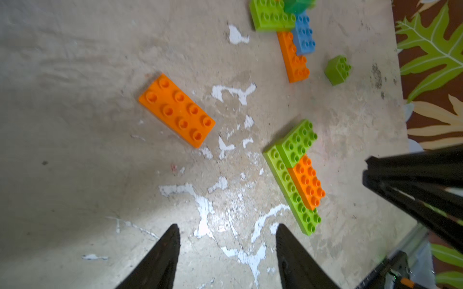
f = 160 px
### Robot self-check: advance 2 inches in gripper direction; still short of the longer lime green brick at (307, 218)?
Yes.

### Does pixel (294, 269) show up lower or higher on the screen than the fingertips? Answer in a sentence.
Pixel (294, 269) is lower in the image.

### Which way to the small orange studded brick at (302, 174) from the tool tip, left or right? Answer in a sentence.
The side of the gripper that the small orange studded brick at (302, 174) is on is the right.

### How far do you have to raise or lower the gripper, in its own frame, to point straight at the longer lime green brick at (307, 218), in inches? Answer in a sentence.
The gripper's vertical error to the longer lime green brick at (307, 218), expressed in its own frame, is 3.8 inches down.

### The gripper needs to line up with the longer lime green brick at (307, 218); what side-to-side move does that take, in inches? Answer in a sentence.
The side-to-side move that centers the gripper on the longer lime green brick at (307, 218) is 4.2 inches to the right.

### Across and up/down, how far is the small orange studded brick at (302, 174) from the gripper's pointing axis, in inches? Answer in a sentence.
The sideways and vertical offset from the gripper's axis to the small orange studded brick at (302, 174) is 3.7 inches to the right and 1.6 inches down.

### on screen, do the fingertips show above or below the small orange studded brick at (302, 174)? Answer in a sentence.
In the image, the fingertips are below the small orange studded brick at (302, 174).

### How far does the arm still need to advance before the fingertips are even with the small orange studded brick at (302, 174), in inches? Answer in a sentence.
Projected onto the approach axis, the distance from the fingertips to the small orange studded brick at (302, 174) comes to 4.2 inches.

